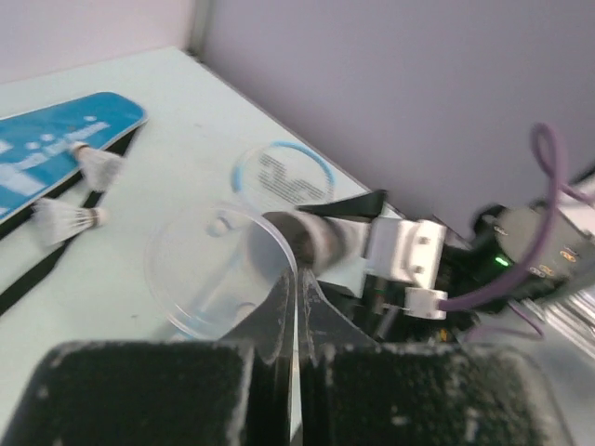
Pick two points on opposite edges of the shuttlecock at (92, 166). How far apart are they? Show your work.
True size ≈ 4.9 cm
Edge pixels: (87, 181), (99, 149)
Size in pixels = √((99 - 87)² + (181 - 149)²) = 34 px
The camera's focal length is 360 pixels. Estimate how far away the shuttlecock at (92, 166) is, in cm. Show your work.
Distance from the camera = focal length × true size / size in pixels = 360 × 4.9 / 34 = 51.9 cm
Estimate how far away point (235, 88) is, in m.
0.925
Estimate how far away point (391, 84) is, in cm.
73.4
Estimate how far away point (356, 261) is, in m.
0.663
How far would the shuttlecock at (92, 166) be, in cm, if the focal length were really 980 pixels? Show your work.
Distance from the camera = focal length × true size / size in pixels = 980 × 4.9 / 34 = 141.2 cm
